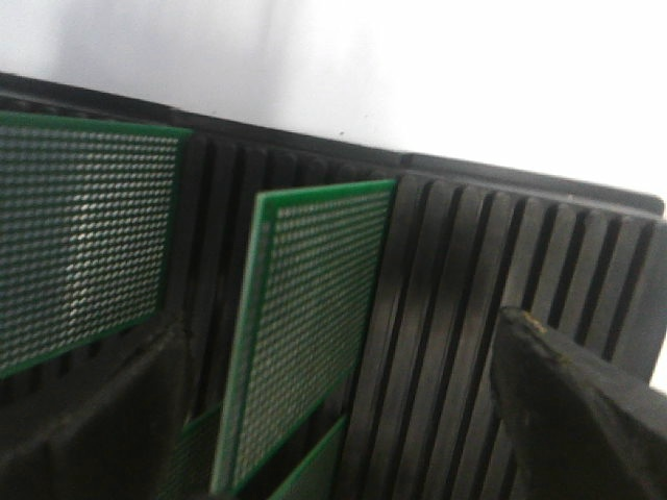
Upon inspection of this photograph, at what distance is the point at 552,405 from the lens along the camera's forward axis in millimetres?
88

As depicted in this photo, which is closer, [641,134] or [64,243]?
[64,243]

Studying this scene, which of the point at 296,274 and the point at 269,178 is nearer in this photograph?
the point at 296,274

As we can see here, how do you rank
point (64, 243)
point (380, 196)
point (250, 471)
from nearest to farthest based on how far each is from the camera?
point (250, 471) → point (64, 243) → point (380, 196)

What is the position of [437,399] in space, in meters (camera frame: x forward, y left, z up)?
(0.165, -0.033, -0.055)

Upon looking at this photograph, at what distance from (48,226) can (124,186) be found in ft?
0.080

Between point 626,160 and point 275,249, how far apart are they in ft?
0.482

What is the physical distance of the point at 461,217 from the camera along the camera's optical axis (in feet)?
0.506

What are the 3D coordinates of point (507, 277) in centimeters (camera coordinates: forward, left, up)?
(15.6, -5.3, -1.5)

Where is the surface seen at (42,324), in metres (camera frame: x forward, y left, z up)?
(0.126, 0.071, -0.024)

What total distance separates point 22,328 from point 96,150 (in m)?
0.046

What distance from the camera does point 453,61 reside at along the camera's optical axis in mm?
185

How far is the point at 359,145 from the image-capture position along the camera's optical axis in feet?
0.612

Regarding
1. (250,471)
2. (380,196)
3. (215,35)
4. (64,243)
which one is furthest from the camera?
(215,35)

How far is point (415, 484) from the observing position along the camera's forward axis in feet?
0.554

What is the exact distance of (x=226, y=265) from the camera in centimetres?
16.1

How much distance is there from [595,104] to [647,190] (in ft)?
0.117

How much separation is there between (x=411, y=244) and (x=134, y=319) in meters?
0.088

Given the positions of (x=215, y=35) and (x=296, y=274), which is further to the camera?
(x=215, y=35)

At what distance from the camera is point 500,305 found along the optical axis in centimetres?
15.7

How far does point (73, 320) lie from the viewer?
0.443ft

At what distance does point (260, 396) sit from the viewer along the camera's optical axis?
0.337ft

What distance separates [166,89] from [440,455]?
160 mm
